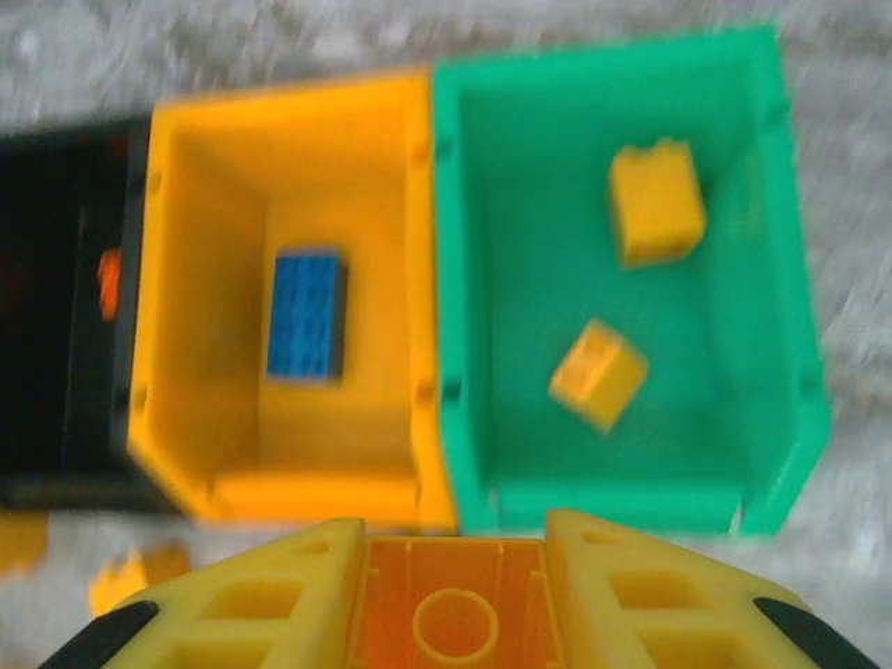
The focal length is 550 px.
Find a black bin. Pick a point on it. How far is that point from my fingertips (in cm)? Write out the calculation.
Where the fingertips would meet: at (454, 541), depth: about 9.3 cm
Black bin: at (56, 279), depth: about 30.3 cm
Forward = object depth - fingertip depth = 30.3 - 9.3 = 21.0 cm
Right of the fingertips: about -22.2 cm
Down from the fingertips: about -6.7 cm
Straight-line distance = sqrt(forward^2 + right^2 + down^2) = sqrt(21.0^2 + (-22.2)^2 + (-6.7)^2) = 31.3 cm
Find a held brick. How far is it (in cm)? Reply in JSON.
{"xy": [453, 613], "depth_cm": 8.3}
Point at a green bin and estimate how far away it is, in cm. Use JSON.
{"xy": [781, 349], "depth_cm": 17.2}
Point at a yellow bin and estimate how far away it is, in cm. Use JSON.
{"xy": [195, 279], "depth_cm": 23.5}
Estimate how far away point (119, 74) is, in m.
0.332
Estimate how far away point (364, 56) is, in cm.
30.0
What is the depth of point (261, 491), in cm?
23.2
